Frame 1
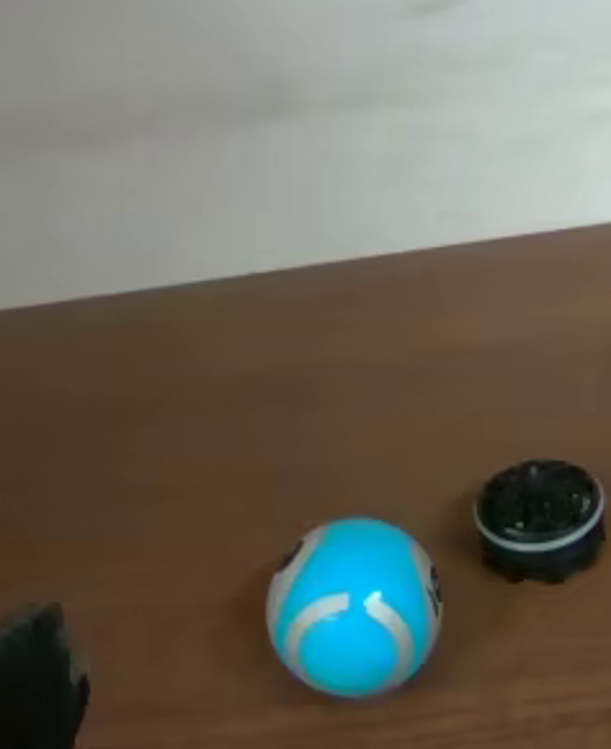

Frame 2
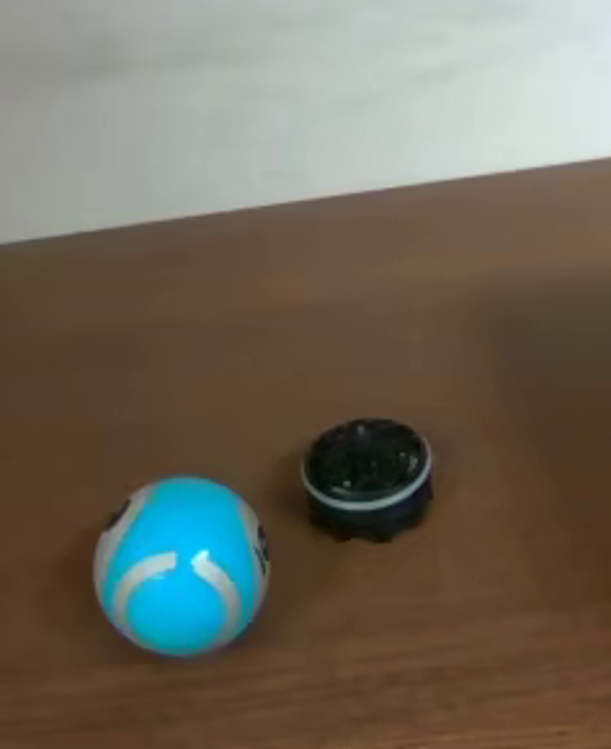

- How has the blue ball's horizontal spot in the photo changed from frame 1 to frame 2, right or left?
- left
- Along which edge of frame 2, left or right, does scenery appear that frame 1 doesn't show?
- right
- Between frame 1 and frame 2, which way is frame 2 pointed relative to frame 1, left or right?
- right
